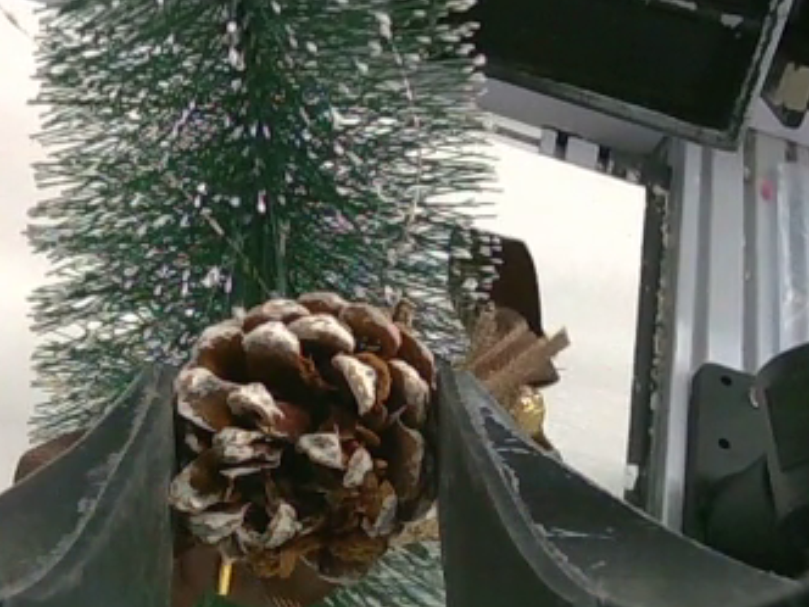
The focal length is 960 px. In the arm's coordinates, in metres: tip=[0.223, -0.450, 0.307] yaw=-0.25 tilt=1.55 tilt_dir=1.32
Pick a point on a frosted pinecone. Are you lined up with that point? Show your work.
Frosted pinecone: at (300, 444)
Spot straight below the gripper: (315, 393)
Offset right in the picture ≈ -0.004 m
Offset up in the picture ≈ -0.017 m
Picture right, in the arm's axes = (cos(yaw), sin(yaw)) = (cos(-0.25), sin(-0.25)) = (0.969, -0.247)
Picture up, in the arm's axes = (-sin(yaw), cos(yaw)) = (0.247, 0.969)
Move = offset right × picture right + offset up × picture up = -0.004 × (0.969, -0.247) + (-0.017) × (0.247, 0.969) = (-0.008, -0.015) m
New position = tip + move = (0.223, -0.450) + (-0.008, -0.015) = (0.215, -0.465) m
Distance to move = √((-0.008)² + (-0.015)²) = 0.017 m
Lined up (within 0.02 m)? 0.017 < 0.02, so yes
